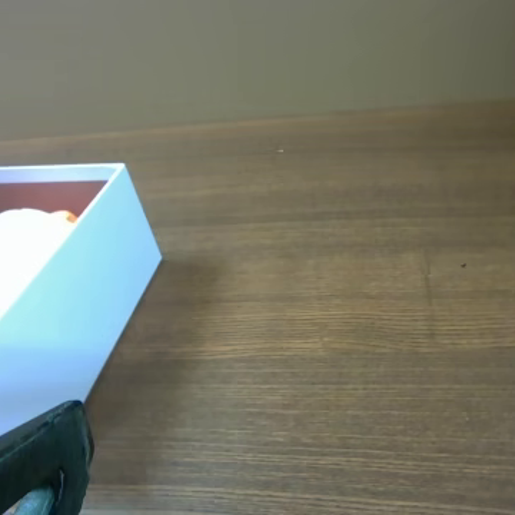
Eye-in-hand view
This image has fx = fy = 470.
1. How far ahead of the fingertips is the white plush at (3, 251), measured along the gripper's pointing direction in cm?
~20.0 cm
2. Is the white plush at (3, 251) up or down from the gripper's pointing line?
down
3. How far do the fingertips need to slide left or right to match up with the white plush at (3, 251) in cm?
21.1 cm left
